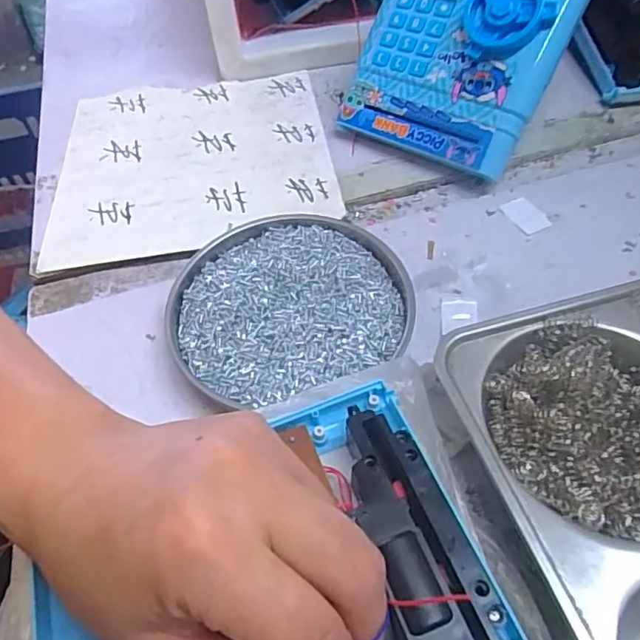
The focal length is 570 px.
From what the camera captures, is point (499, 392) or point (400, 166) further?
point (400, 166)

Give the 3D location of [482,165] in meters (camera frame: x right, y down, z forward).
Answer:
(0.108, -0.105, 0.380)

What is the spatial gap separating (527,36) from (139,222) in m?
0.285

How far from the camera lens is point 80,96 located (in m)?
0.509

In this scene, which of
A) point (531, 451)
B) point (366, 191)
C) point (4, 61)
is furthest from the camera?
point (4, 61)

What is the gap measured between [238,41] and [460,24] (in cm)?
20.6

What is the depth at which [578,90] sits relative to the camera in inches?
17.52

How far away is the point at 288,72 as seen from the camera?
1.630 feet

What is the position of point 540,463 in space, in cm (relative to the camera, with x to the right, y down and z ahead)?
(9.4, 6.0, 25.6)

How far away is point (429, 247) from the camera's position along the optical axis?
37.3 centimetres

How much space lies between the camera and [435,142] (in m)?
0.389

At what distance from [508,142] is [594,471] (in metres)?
0.219

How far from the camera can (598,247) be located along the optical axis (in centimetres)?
36.2

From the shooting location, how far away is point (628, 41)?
1.425 feet

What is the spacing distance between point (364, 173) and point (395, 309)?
0.133m

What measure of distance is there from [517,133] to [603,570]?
0.869 ft

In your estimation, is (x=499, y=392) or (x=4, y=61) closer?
(x=499, y=392)

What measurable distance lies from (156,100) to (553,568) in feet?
1.502

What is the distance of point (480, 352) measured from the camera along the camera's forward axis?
277 millimetres

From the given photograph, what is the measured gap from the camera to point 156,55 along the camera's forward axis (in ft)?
1.803

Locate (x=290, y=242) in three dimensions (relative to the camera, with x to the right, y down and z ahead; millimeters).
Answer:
(-19, -50, 352)

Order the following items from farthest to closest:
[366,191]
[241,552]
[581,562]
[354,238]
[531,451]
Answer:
[366,191] > [354,238] > [531,451] > [581,562] > [241,552]

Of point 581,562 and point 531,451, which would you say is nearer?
point 581,562
